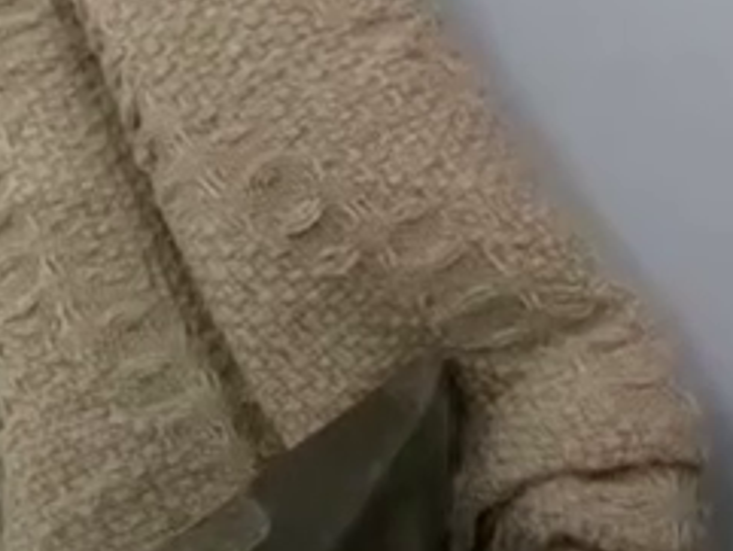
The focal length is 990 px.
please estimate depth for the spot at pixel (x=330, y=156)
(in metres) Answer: 0.117
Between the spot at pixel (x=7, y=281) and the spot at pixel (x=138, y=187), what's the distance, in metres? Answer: 0.020
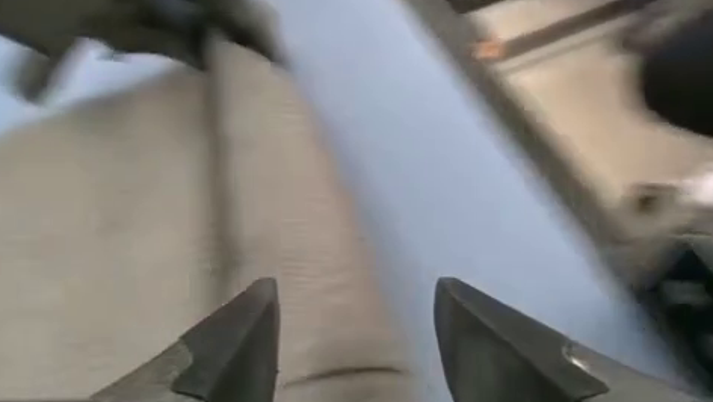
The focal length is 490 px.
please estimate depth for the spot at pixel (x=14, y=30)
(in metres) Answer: 0.185
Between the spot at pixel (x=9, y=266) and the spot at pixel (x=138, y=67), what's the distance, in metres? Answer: 0.145
